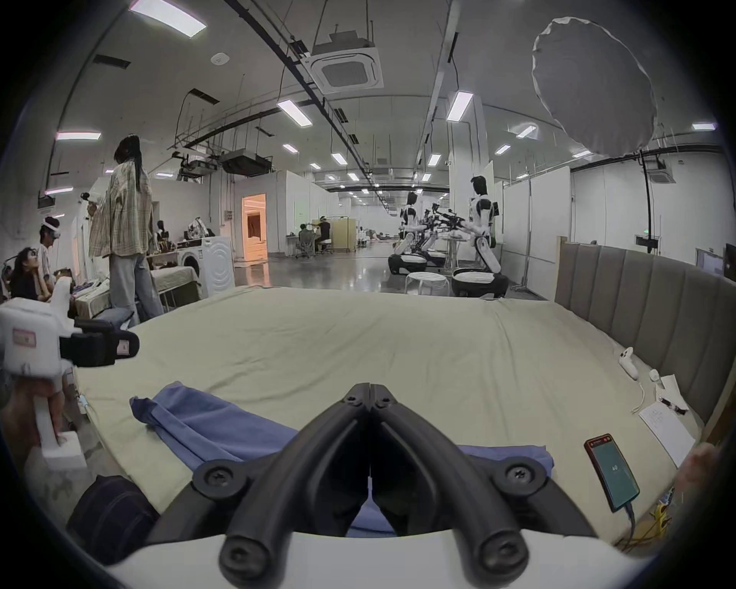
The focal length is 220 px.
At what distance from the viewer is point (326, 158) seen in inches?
305.76

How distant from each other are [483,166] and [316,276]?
548.5 cm

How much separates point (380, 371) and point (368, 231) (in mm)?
7940

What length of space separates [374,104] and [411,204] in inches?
181.47

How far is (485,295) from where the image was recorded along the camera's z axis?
237.1 centimetres

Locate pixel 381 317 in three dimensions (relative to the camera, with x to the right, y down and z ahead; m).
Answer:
(0.051, 0.083, 0.807)

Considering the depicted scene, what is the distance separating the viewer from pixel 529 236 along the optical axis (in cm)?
273.3

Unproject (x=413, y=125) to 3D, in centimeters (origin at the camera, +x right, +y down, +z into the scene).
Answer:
(162.5, -601.1, 611.2)

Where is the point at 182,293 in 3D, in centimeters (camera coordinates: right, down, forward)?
(-188.9, -1.0, 169.8)

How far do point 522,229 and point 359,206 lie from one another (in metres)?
6.350

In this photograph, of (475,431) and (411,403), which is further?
(411,403)

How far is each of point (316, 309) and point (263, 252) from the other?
7.790 metres

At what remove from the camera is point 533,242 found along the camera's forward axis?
2.633 metres

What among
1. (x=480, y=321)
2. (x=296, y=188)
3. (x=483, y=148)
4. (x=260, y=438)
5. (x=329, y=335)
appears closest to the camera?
(x=260, y=438)

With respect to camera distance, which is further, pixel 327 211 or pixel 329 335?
pixel 327 211

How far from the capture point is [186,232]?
5255mm

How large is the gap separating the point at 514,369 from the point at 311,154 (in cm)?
985.3

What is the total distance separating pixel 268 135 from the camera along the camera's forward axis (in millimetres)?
6777

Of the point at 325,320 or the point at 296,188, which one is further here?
the point at 296,188

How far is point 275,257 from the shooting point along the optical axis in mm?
7371

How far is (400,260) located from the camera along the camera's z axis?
12.951 feet

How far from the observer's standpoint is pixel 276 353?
0.531 metres

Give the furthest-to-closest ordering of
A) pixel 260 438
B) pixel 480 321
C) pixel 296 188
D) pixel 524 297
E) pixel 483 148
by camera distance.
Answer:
1. pixel 296 188
2. pixel 483 148
3. pixel 524 297
4. pixel 480 321
5. pixel 260 438
